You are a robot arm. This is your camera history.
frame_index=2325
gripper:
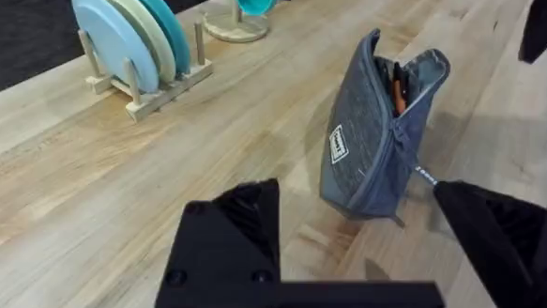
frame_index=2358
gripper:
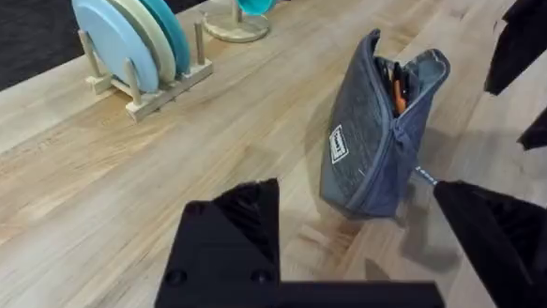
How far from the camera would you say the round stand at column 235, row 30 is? The depth is 516 millimeters.
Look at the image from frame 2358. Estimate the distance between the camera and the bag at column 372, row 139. I'd estimate 292 millimeters.
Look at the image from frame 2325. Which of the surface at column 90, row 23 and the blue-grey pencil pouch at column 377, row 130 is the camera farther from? Farther: the surface at column 90, row 23
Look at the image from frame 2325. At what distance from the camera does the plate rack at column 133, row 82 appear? It's 358 millimeters away.
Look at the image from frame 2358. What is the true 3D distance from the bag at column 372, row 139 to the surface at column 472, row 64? My estimate is 371 millimeters.
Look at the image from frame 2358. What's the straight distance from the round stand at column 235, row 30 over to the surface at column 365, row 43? The distance is about 236 millimeters.
